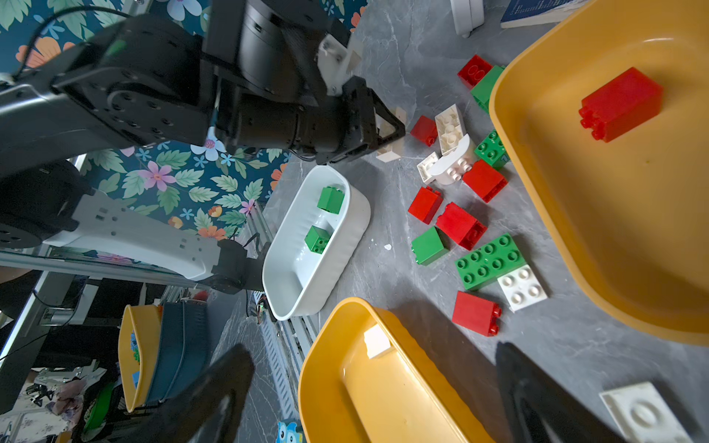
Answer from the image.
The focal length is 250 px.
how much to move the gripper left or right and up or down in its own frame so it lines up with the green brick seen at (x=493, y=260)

right: 5.0 in, down: 2.5 in

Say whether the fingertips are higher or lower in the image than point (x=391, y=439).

higher

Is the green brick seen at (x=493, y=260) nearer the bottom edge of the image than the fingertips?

no

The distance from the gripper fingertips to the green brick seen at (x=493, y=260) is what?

7.8 in

